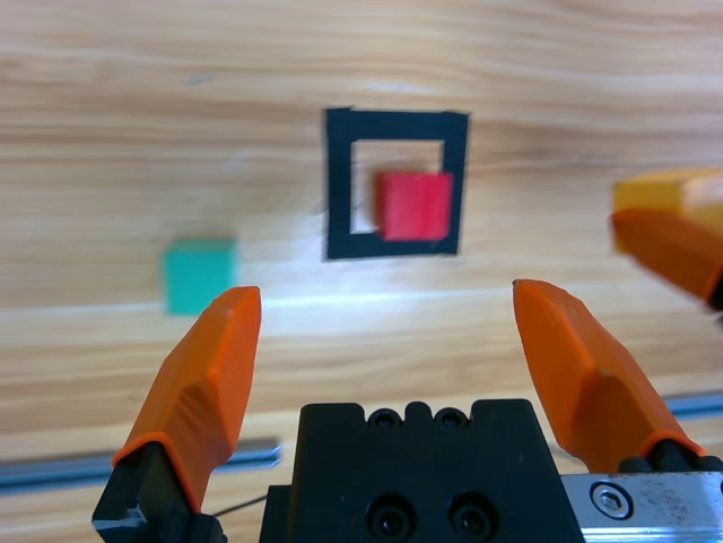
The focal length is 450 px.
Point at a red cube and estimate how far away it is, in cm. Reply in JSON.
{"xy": [414, 205], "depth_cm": 27.7}
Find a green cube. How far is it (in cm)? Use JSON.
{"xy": [198, 276], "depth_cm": 26.4}
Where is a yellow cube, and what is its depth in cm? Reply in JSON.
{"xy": [655, 194], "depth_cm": 20.4}
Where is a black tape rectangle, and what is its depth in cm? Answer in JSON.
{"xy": [339, 187], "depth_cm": 30.5}
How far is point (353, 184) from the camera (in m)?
0.307
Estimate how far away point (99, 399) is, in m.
0.313
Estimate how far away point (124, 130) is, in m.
0.272
